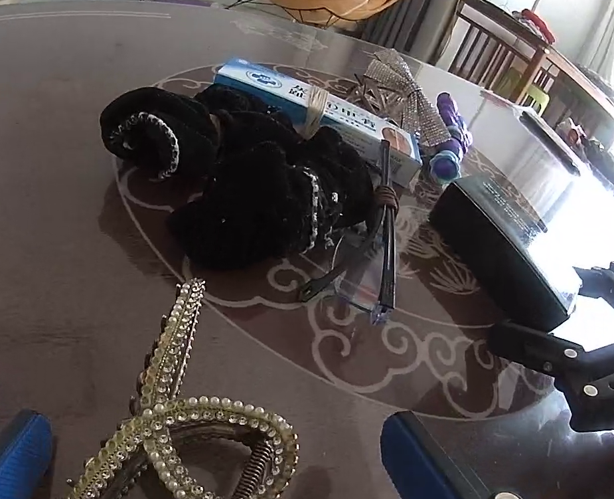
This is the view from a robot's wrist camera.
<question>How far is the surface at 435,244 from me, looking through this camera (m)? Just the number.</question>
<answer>0.235</answer>
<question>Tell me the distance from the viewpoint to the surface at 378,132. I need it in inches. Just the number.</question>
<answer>9.9</answer>
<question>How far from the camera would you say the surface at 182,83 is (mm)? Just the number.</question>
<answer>265</answer>
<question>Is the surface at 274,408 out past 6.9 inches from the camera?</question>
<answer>no</answer>
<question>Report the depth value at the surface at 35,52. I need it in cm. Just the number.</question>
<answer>24.8</answer>
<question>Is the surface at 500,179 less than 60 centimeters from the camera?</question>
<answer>yes</answer>
